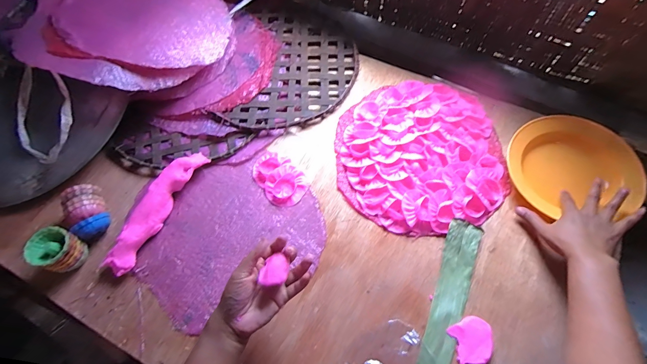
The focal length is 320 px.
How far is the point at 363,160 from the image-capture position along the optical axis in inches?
24.57

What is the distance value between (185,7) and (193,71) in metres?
0.152

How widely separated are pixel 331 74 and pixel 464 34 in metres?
0.347

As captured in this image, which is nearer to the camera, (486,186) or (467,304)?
(467,304)

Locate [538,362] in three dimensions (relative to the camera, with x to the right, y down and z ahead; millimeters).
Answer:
(321, 269, 480)

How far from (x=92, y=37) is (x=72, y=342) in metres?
1.403

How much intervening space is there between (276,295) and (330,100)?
1.394ft

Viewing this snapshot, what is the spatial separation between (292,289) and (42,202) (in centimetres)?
53.2

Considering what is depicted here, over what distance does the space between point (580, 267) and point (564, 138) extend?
278 millimetres

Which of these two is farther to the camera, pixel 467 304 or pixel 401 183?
pixel 401 183

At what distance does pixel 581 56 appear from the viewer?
2.210ft

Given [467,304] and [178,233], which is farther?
[178,233]

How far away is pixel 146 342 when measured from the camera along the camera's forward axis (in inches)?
20.02

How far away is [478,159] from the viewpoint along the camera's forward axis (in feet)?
2.003

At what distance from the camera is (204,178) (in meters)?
0.632

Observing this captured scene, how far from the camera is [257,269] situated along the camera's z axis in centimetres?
43.8

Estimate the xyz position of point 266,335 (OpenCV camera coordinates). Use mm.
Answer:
(-91, 244, 511)

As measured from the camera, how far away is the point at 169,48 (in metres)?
0.622

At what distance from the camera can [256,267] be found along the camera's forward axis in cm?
43.8

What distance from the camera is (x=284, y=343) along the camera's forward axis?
1.659 feet

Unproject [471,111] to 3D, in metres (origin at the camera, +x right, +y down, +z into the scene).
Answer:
(0.303, -0.143, 0.656)

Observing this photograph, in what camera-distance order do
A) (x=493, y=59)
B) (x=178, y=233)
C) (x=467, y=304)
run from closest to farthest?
(x=467, y=304)
(x=178, y=233)
(x=493, y=59)

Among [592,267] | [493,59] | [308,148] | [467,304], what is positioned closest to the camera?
[592,267]
